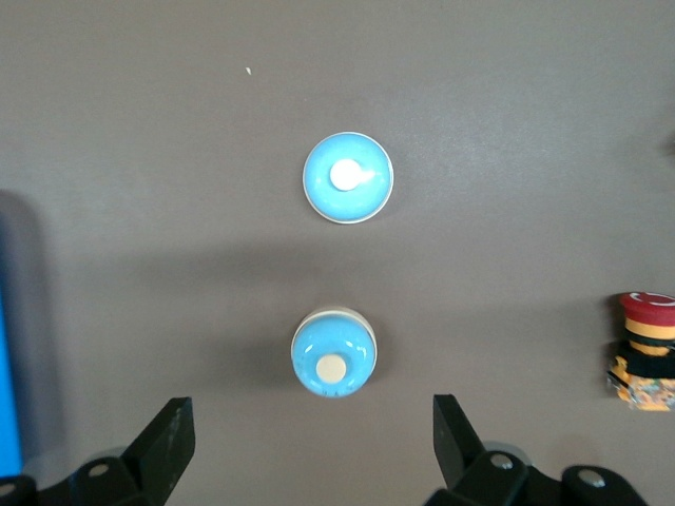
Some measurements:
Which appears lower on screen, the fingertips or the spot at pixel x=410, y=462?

the spot at pixel x=410, y=462

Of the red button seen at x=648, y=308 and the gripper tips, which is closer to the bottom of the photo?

the gripper tips

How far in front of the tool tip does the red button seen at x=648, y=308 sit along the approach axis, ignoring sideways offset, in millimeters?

around 106 millimeters

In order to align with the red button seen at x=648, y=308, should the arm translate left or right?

right

